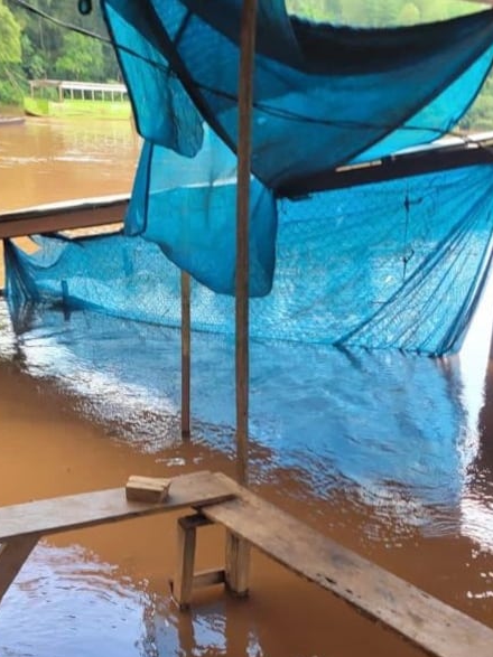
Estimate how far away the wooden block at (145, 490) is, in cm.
262.3
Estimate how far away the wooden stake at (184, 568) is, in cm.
276.2
